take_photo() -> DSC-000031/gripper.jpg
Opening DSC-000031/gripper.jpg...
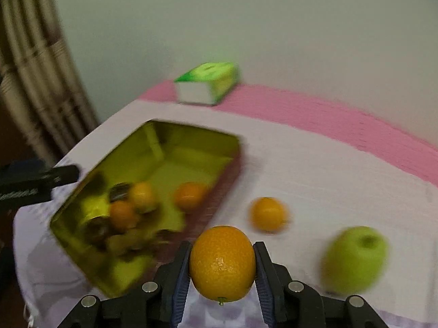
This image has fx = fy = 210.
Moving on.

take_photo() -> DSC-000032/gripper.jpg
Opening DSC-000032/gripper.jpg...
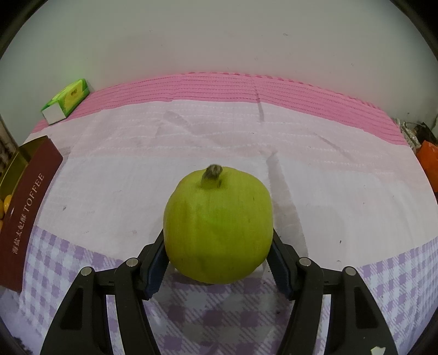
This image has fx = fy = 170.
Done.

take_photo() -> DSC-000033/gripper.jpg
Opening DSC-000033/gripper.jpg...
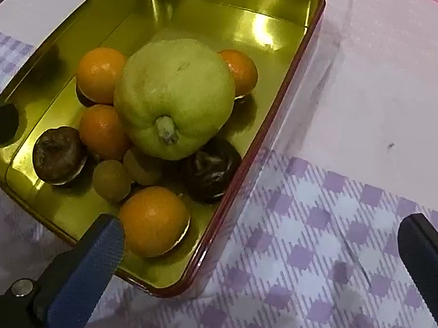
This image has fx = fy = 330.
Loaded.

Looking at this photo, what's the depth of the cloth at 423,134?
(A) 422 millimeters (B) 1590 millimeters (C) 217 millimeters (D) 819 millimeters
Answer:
C
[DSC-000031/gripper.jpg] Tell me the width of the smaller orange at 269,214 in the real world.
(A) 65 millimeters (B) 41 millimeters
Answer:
B
